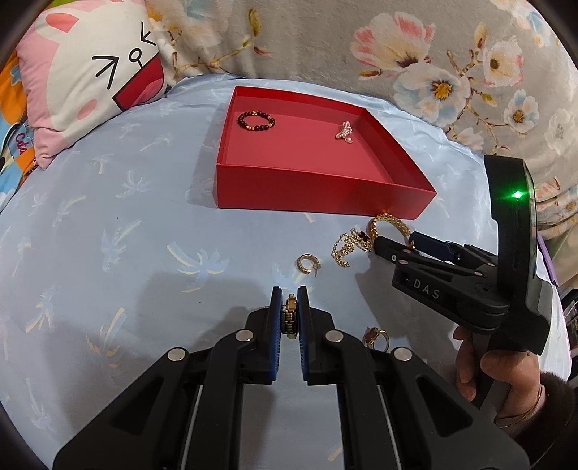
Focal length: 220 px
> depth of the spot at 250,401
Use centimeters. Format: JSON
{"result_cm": 10.8}
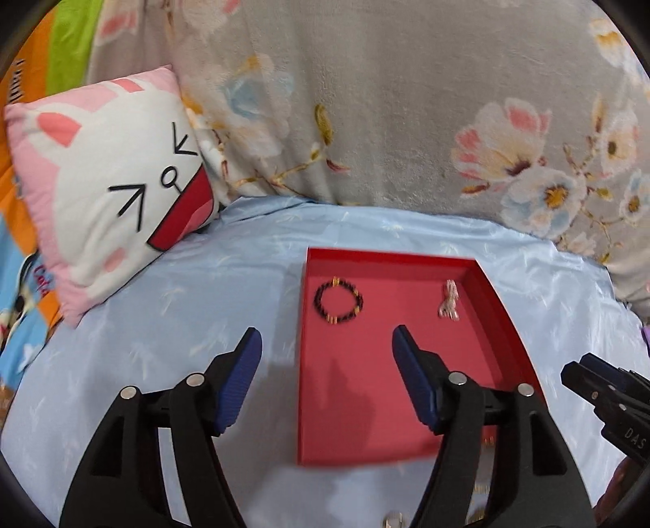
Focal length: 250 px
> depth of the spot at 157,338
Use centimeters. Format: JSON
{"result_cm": 22.8}
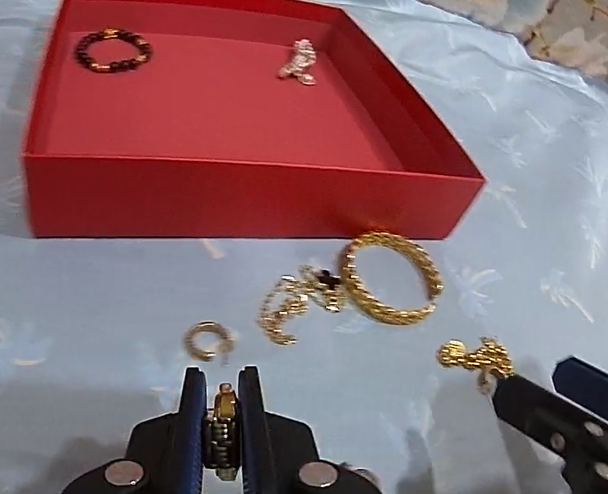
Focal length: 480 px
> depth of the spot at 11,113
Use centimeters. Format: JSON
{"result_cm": 24.9}
